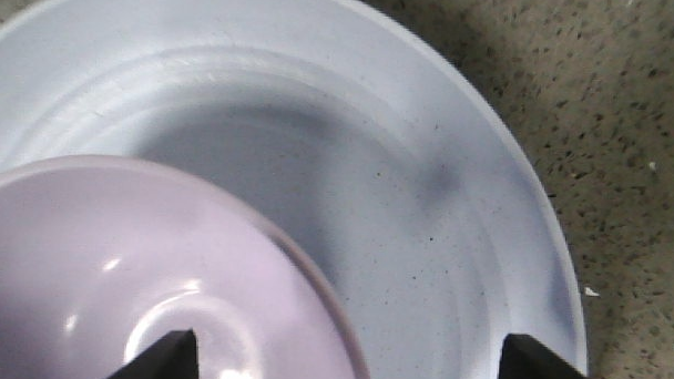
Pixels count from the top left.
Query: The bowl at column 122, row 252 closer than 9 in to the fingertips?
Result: yes
